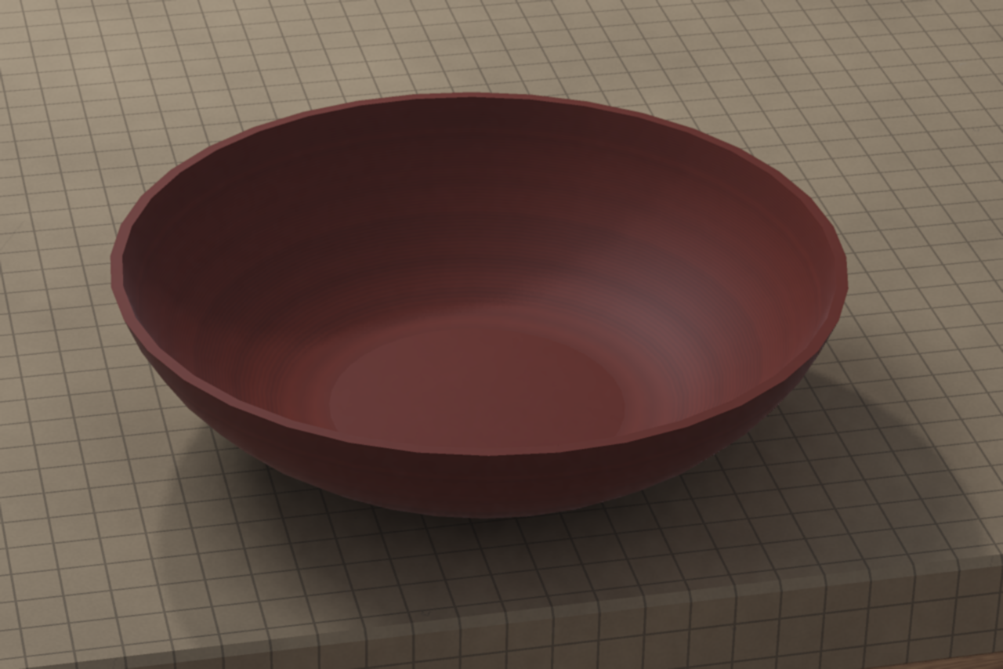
How far away from the viewer does the surface at (132, 193) sit, in mm? Answer in a sentence.
Answer:
The surface at (132, 193) sits about 957 millimetres away.
The bowl at (478, 298) or the surface at (578, 494): which one is nearer the camera? Answer in a sentence.
Answer:
The closer one is the surface at (578, 494).
Less than 700 millimetres from the camera: is that where the surface at (364, 161) is? True or false?
Answer:
False.
Is the surface at (758, 27) or the surface at (628, 350) the nearer one? Answer in a sentence.
Answer:
That would be the surface at (628, 350).
The surface at (237, 265) is less than 1900 millimetres from camera, true? True or false?
Answer:
True.
